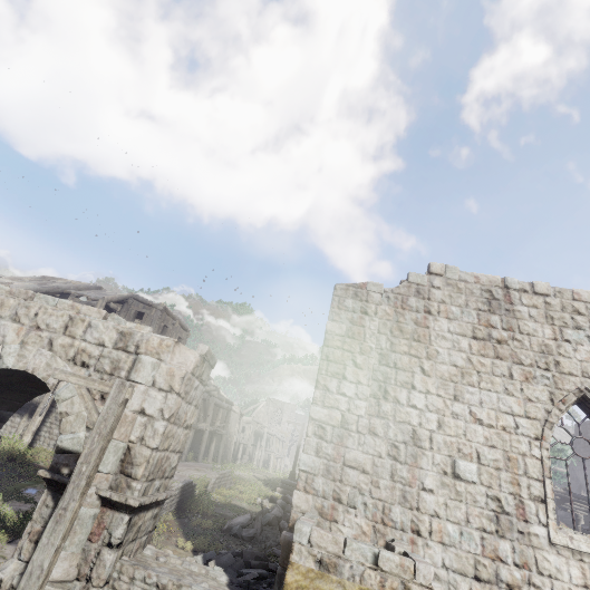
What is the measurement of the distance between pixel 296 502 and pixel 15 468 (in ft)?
44.4

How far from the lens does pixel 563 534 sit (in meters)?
7.83

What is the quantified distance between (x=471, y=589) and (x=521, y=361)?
495cm

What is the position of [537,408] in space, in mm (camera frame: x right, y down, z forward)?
(5700, 2658, 8764)

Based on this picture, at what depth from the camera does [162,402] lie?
866 centimetres

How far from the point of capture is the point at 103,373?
8.88 metres

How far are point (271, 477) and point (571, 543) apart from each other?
94.6ft

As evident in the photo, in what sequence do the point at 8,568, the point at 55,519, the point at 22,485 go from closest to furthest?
the point at 55,519 → the point at 8,568 → the point at 22,485

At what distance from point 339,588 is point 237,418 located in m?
40.0

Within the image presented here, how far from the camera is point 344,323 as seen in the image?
31.2 ft

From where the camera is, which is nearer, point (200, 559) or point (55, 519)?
point (55, 519)

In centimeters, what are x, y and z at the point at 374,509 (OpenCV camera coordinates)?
(170, 458, 807)

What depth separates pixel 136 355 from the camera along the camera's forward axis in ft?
29.8

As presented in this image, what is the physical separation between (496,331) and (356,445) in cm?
476

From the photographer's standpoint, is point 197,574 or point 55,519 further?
point 197,574

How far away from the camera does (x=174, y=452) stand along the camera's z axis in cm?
977

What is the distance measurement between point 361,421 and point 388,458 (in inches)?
39.7

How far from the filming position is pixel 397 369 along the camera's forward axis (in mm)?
9261

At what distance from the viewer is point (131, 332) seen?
9.32m

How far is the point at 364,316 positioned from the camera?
956cm

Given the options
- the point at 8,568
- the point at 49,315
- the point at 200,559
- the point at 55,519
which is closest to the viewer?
the point at 55,519

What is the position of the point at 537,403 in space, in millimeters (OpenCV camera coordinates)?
(5737, 2543, 8811)

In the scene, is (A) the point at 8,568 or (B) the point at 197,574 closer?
(A) the point at 8,568
